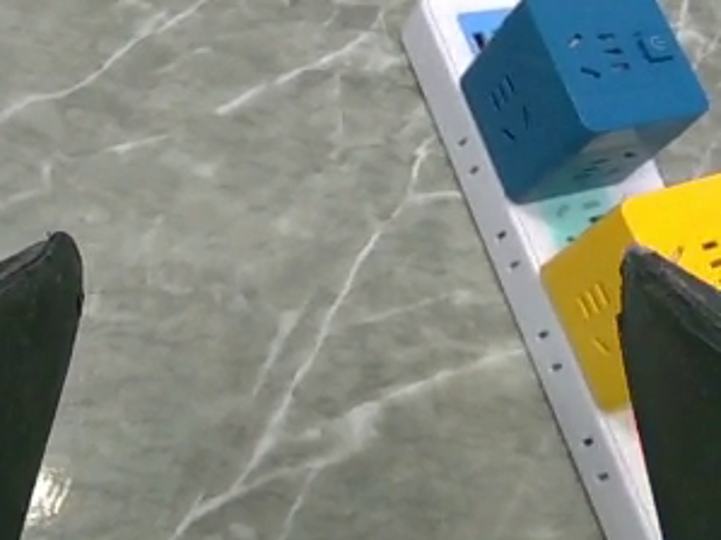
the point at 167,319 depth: 33.4 centimeters
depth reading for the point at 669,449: 12.6 centimeters
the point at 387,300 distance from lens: 36.5 centimeters
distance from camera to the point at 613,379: 33.0 centimeters
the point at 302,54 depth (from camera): 39.3 centimeters
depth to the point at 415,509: 34.0 centimeters
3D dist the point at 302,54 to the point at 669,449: 29.8 centimeters
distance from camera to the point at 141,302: 33.3 centimeters
